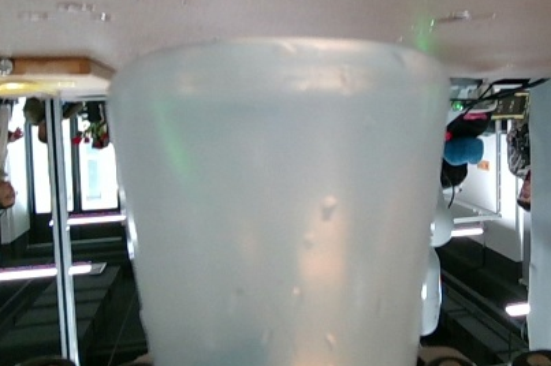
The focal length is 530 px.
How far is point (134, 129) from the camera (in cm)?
11.1
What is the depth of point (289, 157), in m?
0.103
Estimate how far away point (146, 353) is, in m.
0.142
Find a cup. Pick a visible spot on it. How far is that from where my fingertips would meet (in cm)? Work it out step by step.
Where the fingertips would meet: at (308, 316), depth ≈ 16.4 cm
Cup: at (280, 159), depth ≈ 10.3 cm
Ahead = object depth - fingertip depth = 10.3 - 16.4 = -6.1 cm
Right of the fingertips ≈ -0.1 cm
Down from the fingertips ≈ -5.3 cm
Straight-line distance = √(ahead² + right² + down²) = √((-6.1)² + (-0.1)² + (-5.3)²) = 8.1 cm
